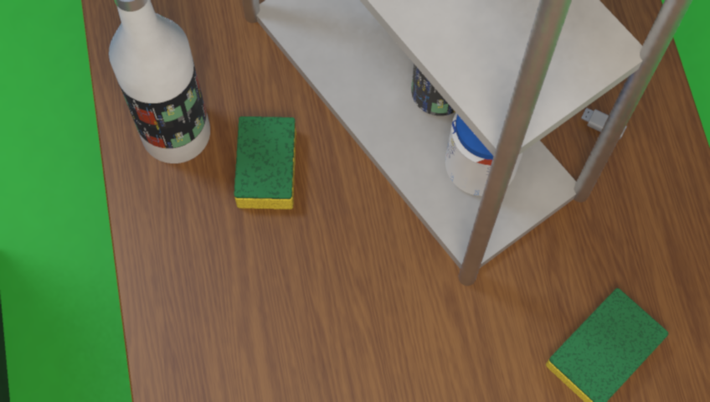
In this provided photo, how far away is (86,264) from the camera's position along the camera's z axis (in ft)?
6.93

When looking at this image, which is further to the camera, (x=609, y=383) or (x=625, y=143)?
(x=625, y=143)

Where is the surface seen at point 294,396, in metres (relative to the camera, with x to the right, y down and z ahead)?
(-0.061, 0.197, 1.188)

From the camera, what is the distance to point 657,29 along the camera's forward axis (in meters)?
0.92

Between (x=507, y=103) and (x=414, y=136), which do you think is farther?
(x=414, y=136)

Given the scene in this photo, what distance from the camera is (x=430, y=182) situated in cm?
125.6

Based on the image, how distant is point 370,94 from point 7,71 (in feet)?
3.88

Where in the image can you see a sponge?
(265, 162)

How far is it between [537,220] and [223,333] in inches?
13.70

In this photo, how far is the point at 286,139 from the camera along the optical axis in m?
1.25

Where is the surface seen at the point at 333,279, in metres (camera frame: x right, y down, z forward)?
(-0.022, 0.082, 1.232)

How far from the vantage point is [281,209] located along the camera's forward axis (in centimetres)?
126.0

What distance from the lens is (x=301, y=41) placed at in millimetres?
1316

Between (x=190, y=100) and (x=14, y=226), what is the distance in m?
1.07

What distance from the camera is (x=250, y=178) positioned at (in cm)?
123.4

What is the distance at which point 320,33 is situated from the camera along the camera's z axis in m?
1.32

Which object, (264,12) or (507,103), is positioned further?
(264,12)

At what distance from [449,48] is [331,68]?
347 mm
